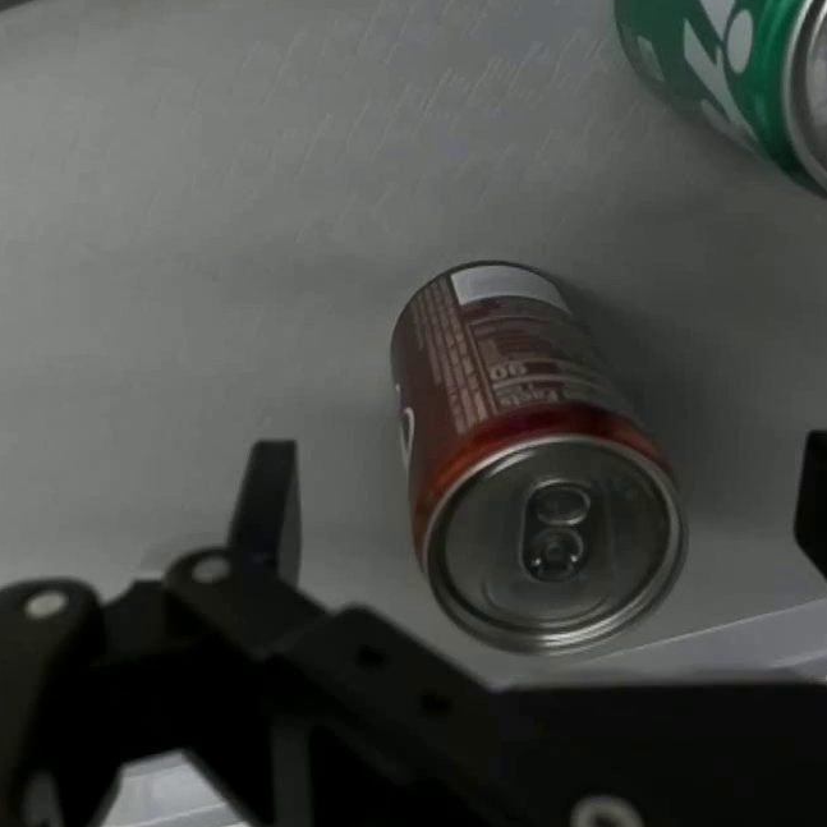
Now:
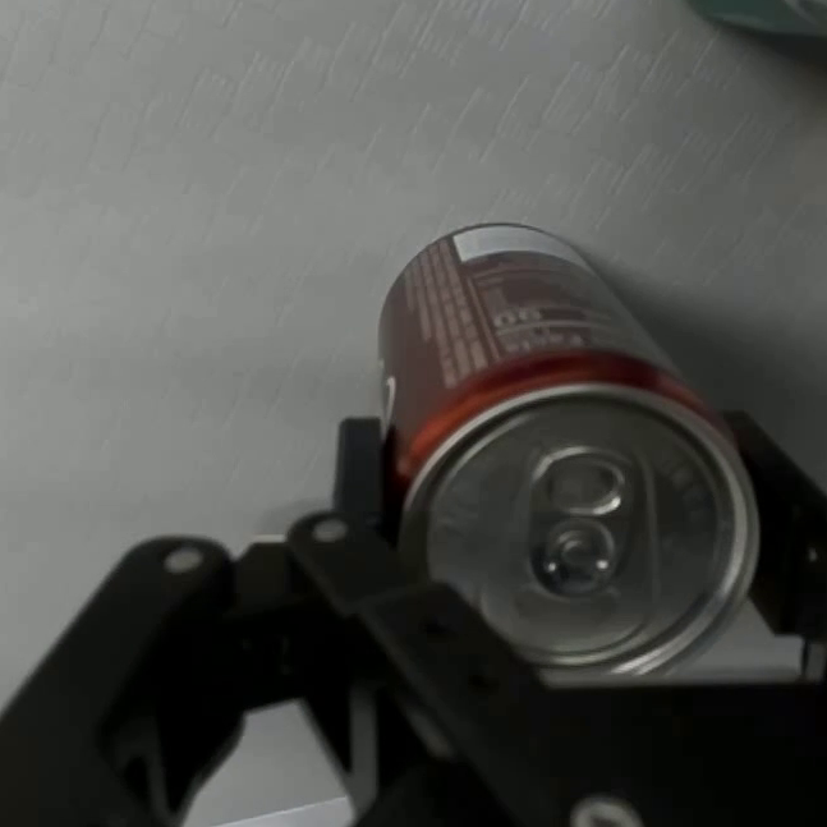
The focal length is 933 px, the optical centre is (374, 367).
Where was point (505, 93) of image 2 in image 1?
[494, 154]
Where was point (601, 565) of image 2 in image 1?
[573, 559]
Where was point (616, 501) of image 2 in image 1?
[583, 515]
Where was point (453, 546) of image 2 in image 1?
[463, 553]
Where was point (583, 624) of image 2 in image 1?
[561, 599]
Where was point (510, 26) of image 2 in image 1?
[498, 100]
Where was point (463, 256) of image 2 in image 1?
[461, 299]
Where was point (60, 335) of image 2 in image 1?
[123, 356]
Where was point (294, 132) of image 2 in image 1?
[319, 188]
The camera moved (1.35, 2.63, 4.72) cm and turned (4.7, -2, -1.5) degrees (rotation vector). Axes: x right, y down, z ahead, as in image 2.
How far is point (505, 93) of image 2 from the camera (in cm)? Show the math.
Same point in image 1: (494, 154)
Lens distortion: small
Corrected for the turn = (494, 154) rotated by (-4.7, 2, 1.5) degrees = (530, 236)
Disparity in y = 236 − 93 = 143 px
Pixels from centre = 236 − 367 = -131 px
Depth = (focal length × move down − pixels from centre × move ahead) / disparity = (933 × 2.63 − (-131) × 4.72) / 143 = (2453.79 − (-618.32)) / 143 = 3072.11 / 143 = 21.5 cm
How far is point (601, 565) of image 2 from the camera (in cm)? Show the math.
Same point in image 1: (573, 559)
Lens distortion: small
Corrected for the turn = (573, 559) rotated by (-4.7, 2, 1.5) degrees = (606, 648)
Disparity in y = 648 − 565 = 83 px
Pixels from centre = 648 − 367 = 281 px
Depth = (focal length × move down − pixels from centre × move ahead) / disparity = (933 × 2.63 − 281 × 4.72) / 83 = (2453.79 − 1326.32) / 83 = 1127.47 / 83 = 13.6 cm
